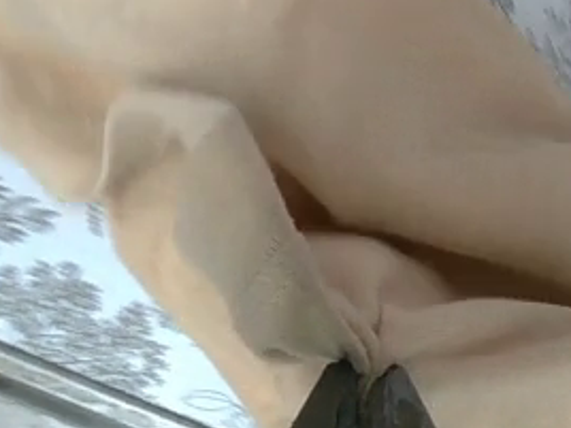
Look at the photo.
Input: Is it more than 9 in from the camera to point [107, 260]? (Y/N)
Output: Y.
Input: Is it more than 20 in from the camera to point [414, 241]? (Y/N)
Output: N.
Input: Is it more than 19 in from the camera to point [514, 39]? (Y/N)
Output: N.
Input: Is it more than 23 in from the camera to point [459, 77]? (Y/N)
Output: N.
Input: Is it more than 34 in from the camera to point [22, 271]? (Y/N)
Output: N.
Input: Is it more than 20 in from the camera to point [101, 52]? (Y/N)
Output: N.
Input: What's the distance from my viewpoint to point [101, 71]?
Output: Approximately 11.0 in.
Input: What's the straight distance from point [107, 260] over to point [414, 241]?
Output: Approximately 5.4 in.
